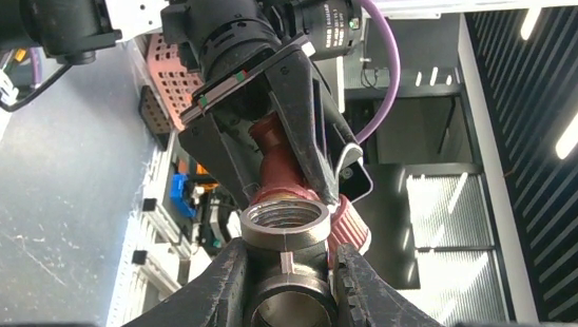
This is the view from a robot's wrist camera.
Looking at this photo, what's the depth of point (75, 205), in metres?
0.672 m.
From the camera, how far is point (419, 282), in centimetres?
396.0 cm.
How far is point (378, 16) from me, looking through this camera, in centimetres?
33.2 cm.
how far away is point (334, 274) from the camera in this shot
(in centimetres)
12.2 cm.
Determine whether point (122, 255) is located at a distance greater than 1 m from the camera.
No.
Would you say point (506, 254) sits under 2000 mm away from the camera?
No.
